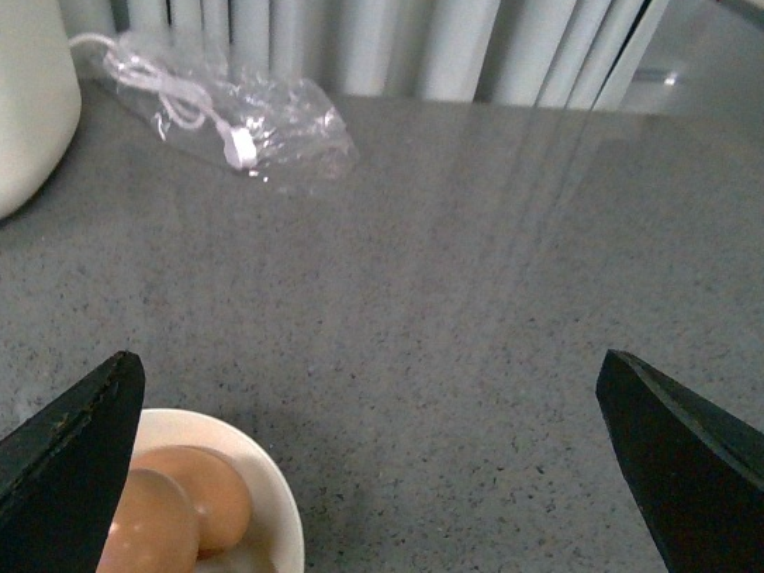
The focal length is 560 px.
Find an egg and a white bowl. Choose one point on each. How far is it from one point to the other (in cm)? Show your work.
Egg: at (211, 482), depth ≈ 22.5 cm
White bowl: at (272, 545), depth ≈ 21.9 cm
Difference across the image ≈ 3.4 cm
Depth difference = 22.5 - 21.9 = 0.6 cm
Distance = √(difference across the image² + depth difference²) = √(3.4² + 0.6²) = 3.5 cm
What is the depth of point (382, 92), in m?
0.605
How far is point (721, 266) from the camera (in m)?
0.427
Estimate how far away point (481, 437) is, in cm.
29.9
